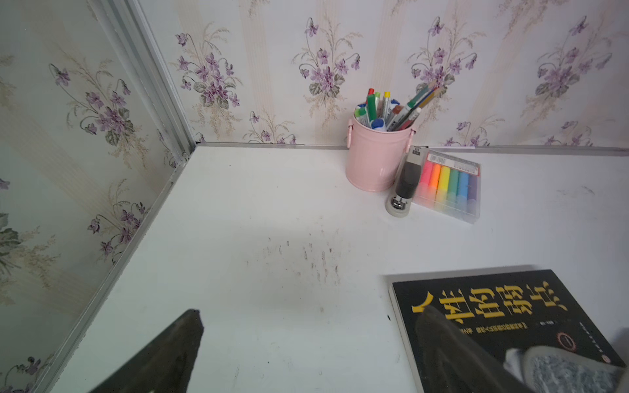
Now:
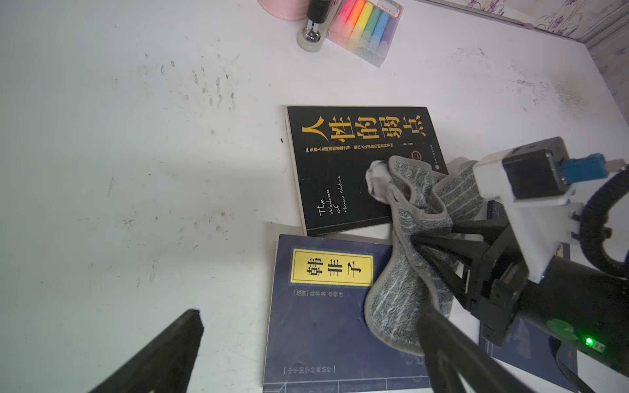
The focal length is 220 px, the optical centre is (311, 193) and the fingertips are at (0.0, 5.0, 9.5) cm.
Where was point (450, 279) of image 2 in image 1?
out of view
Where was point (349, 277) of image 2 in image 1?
out of view
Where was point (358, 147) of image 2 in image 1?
[482, 330]
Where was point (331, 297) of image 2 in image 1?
out of view
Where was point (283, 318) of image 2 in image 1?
out of view
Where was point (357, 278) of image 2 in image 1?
out of view
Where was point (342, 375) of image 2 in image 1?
out of view
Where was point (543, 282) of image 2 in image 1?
out of view
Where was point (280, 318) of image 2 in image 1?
out of view
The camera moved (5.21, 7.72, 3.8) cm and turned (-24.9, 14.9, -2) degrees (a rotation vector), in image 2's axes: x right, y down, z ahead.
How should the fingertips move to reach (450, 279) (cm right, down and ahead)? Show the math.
Match in image 1: out of view, so can't triangulate
Depth by eye ≈ 21.8 cm
Right of the camera ≈ 13.8 cm
Down from the camera ≈ 7.9 cm
Offset = (right, down, depth) - fingertips = (13.8, 7.9, 21.8) - (0.0, 5.0, 9.5) = (13.8, 2.9, 12.3) cm
If I closed now, would that point be between the fingertips? no
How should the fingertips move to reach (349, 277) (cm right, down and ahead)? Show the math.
Match in image 1: out of view, so can't triangulate
Depth by eye ≈ 23.4 cm
Right of the camera ≈ 4.1 cm
Down from the camera ≈ 8.4 cm
Offset = (right, down, depth) - fingertips = (4.1, 8.4, 23.4) - (0.0, 5.0, 9.5) = (4.1, 3.4, 13.9) cm
If I closed now, would that point be between the fingertips? no
